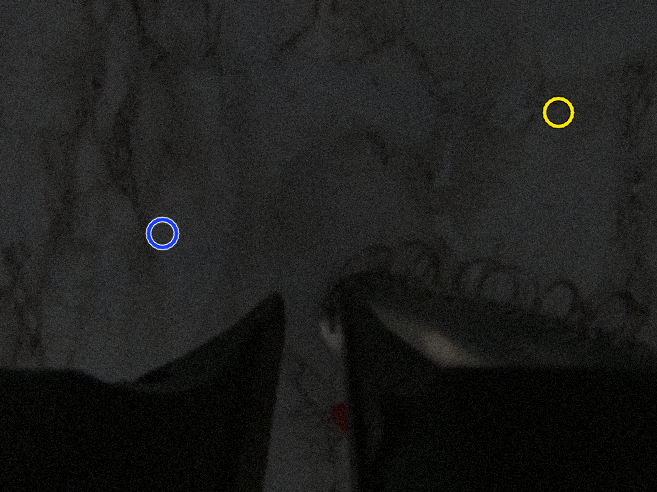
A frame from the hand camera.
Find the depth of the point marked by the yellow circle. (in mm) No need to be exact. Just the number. 151
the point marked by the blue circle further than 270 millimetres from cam No.
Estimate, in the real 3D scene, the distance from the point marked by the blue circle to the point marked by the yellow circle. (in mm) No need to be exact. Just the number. 165
